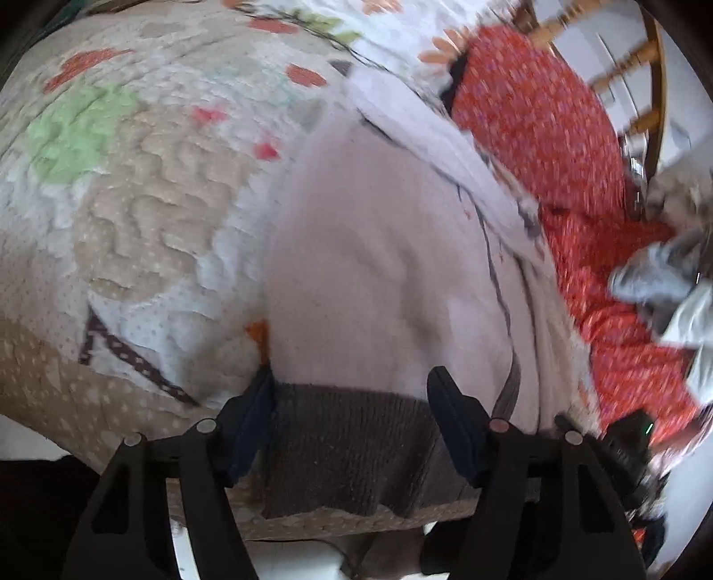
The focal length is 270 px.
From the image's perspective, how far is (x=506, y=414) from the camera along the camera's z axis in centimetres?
19.0

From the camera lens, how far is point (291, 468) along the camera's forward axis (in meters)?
0.094

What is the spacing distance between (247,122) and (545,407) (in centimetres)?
40.6

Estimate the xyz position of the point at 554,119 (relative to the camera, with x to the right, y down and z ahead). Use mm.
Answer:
(507, -449, 436)

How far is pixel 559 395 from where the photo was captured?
0.290 metres

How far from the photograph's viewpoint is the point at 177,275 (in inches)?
3.84

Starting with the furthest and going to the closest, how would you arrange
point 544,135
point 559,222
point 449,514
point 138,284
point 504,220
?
point 559,222
point 544,135
point 504,220
point 449,514
point 138,284

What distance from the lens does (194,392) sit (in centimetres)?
9.1

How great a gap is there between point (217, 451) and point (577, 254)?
2.911 ft

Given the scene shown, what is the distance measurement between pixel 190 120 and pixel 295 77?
0.170 metres

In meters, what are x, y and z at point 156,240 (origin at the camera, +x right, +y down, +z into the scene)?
(-0.085, -0.025, 0.094)

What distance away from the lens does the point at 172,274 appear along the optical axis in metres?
0.096

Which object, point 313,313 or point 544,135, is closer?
point 313,313

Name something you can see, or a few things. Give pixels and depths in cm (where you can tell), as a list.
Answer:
- wooden chair (642,58)
- small pale pink fleece garment (379,268): 15.0 cm
- grey ribbed hem (352,446): 10.4 cm
- red floral cloth (548,134): 48.0 cm
- patterned quilt (147,201): 9.5 cm

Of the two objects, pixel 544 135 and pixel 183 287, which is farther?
pixel 544 135

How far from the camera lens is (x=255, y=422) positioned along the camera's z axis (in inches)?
3.04

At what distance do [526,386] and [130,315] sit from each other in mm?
320

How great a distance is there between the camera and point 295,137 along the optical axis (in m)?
0.174
